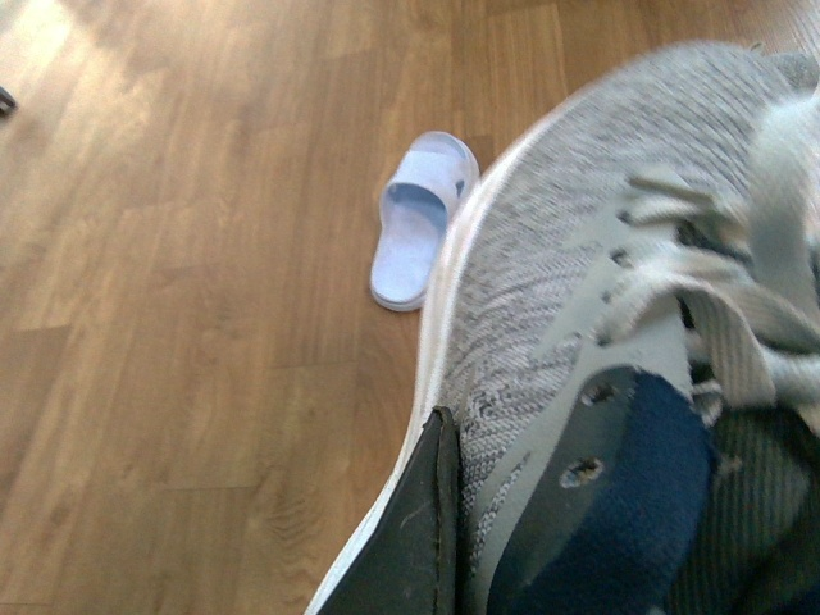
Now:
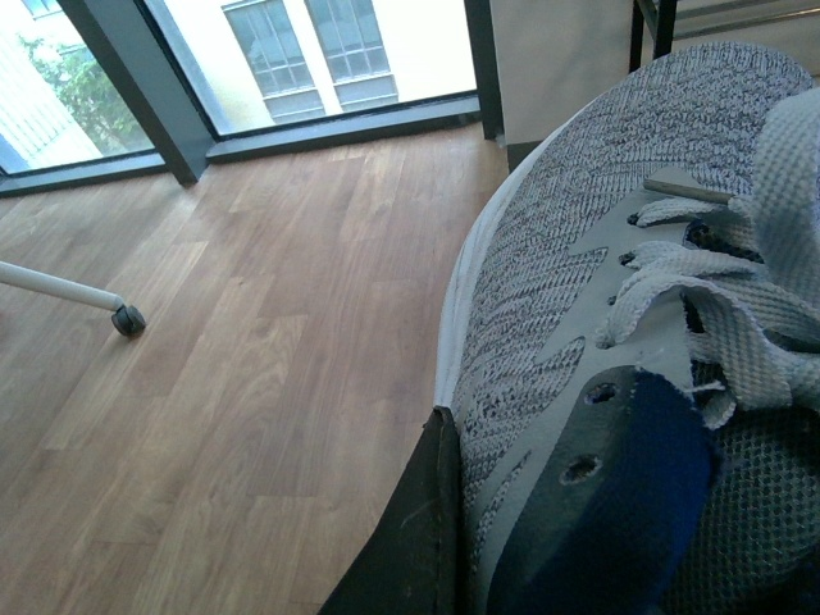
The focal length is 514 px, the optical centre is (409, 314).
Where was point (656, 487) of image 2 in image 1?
on the gripper
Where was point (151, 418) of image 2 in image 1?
out of view
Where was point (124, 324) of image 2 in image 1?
out of view
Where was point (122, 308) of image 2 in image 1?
out of view
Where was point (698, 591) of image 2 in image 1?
on the gripper
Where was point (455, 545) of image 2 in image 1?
on the gripper
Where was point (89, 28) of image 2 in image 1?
out of view
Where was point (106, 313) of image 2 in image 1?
out of view
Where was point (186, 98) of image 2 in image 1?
out of view
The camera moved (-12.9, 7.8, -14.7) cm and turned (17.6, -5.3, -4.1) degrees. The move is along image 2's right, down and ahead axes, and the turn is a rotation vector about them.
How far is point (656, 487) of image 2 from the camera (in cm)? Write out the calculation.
Match in image 1: it moves with the camera, so can't triangulate
Estimated depth ≈ 6.0 cm
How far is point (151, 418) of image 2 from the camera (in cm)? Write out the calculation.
Match in image 1: out of view, so can't triangulate
Estimated depth ≈ 84.5 cm
